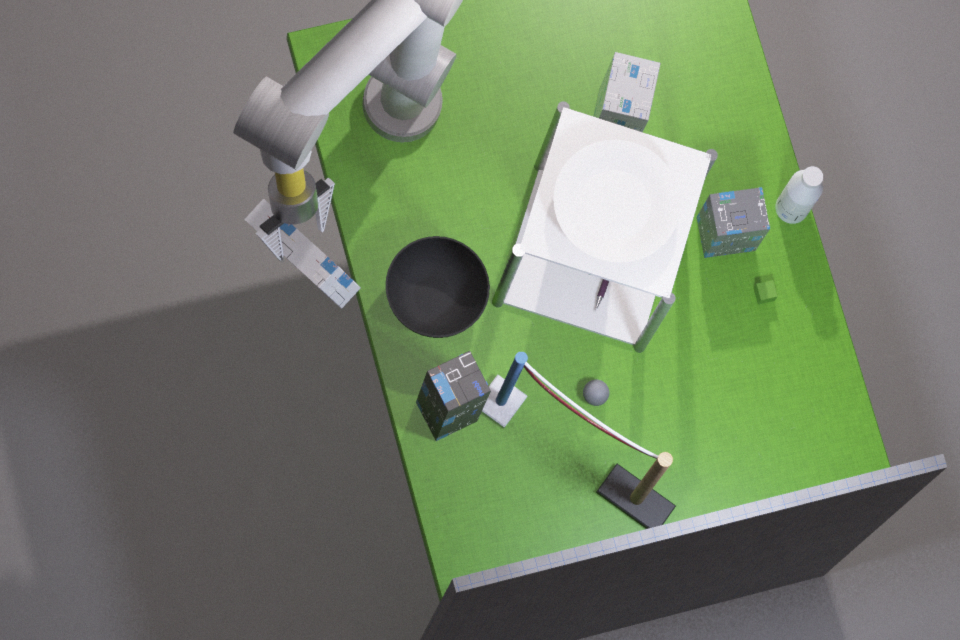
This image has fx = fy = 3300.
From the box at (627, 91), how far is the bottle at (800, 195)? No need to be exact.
Approx. 0.3 meters
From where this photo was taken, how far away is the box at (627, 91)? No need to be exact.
Approx. 4.8 meters
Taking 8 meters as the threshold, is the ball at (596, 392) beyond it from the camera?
No
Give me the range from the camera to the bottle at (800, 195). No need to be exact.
Approx. 4.9 meters
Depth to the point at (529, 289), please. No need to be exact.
Approx. 4.9 meters
